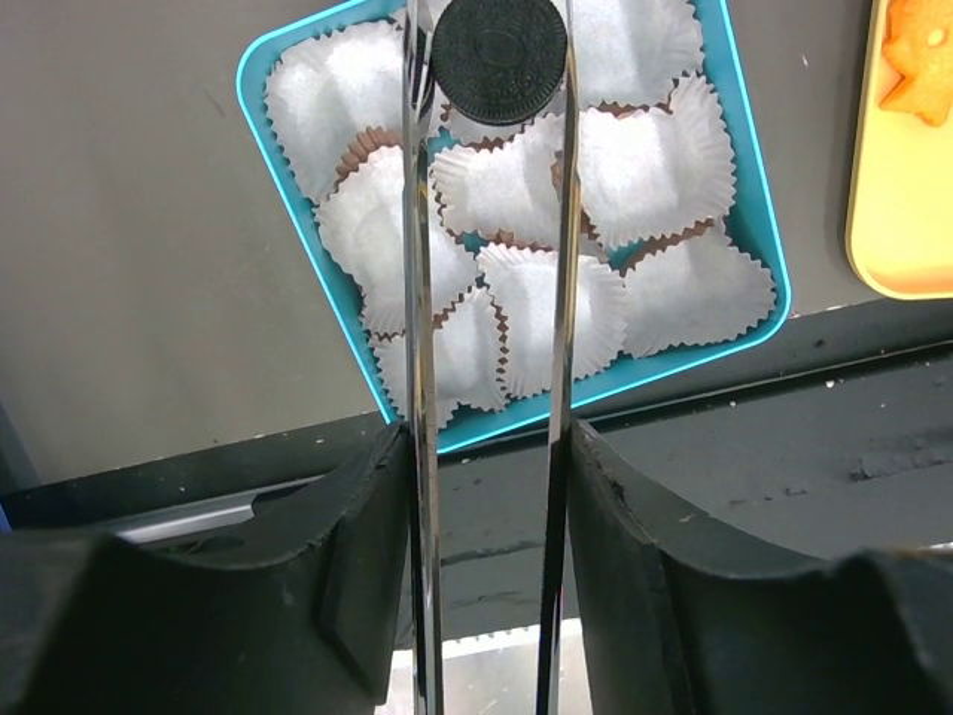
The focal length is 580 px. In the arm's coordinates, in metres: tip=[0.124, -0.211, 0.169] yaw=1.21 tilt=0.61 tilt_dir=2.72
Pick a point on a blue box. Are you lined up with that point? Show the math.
Blue box: pixel (669, 364)
Spot straight below the gripper: (481, 328)
Gap right in the picture: about 0.086 m
Gap up in the picture: about -0.015 m
Picture right, in the arm's axes = (cos(yaw), sin(yaw)) = (cos(1.21), sin(1.21)) = (0.353, 0.936)
Picture up, in the arm's axes = (-sin(yaw), cos(yaw)) = (-0.936, 0.353)
Move = gap right * picture right + gap up * picture up = 0.086 * (0.353, 0.936) + (-0.015) * (-0.936, 0.353) = (0.044, 0.075) m
New position = tip + move = (0.124, -0.211) + (0.044, 0.075) = (0.168, -0.136) m
Distance to move = sqrt(0.044^2 + 0.075^2) = 0.087 m
Lined up (within 0.02 m)? 0.087 >= 0.02, so no
